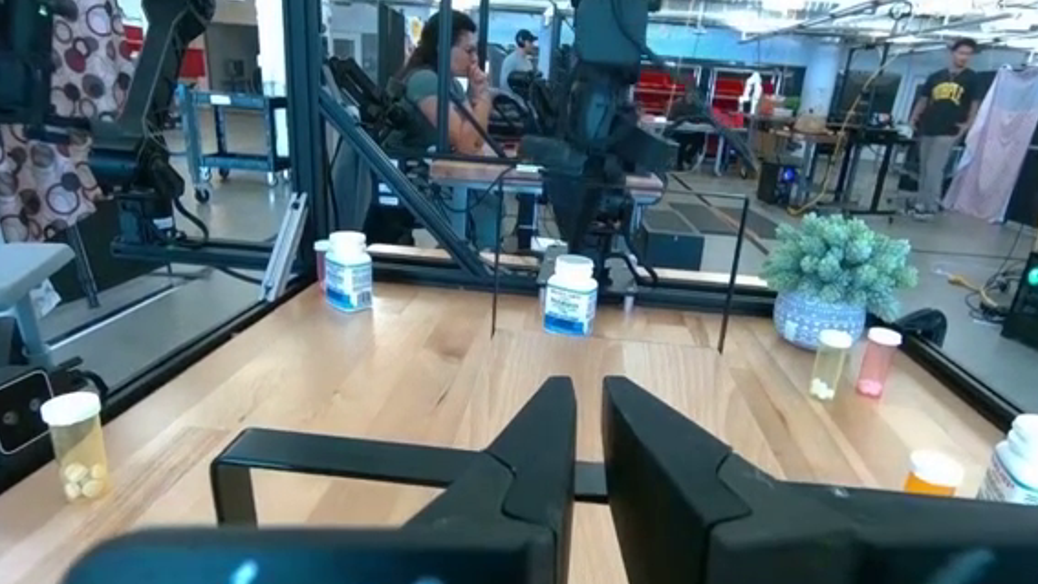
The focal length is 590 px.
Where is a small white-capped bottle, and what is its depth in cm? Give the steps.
Pixel: (348, 262)
Opposite edges: (348, 231), (348, 312)
Size in the image = 312 - 231 = 81 px
Physical size: about 9.2 cm
Depth = focal length * physical size / size in the image = 590 * 9.2 / 81 = 67.0 cm
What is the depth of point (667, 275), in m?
0.855
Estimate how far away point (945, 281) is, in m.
3.830
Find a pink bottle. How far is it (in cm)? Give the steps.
Pixel: (881, 337)
Opposite edges: (871, 396), (886, 330)
Size in the image = sqrt((886 - 871)^2 + (396 - 330)^2) = 68 px
Physical size: about 6.6 cm
Depth = focal length * physical size / size in the image = 590 * 6.6 / 68 = 57.3 cm
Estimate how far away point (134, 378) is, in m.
0.490
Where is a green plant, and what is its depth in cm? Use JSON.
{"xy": [837, 262], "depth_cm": 60.1}
